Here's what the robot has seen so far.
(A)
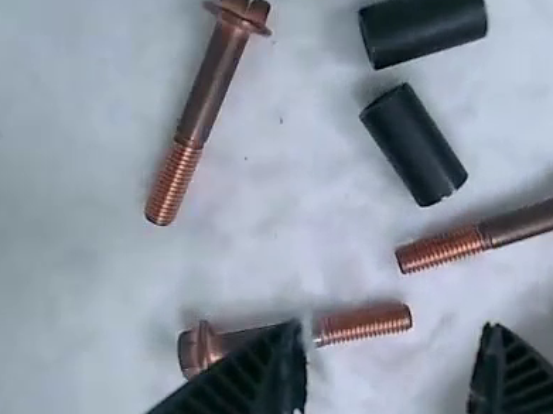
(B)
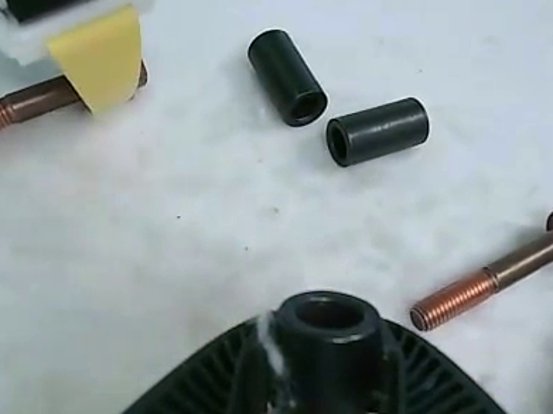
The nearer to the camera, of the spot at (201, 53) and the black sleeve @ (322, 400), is the black sleeve @ (322, 400).
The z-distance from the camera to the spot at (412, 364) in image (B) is 112 millimetres.
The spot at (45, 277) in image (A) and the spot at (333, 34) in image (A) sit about 123 millimetres from each other.
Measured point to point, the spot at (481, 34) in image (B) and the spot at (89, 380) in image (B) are 220 millimetres apart.
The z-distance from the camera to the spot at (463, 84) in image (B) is 265 millimetres.
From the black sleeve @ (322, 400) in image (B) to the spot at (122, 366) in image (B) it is 81 millimetres.
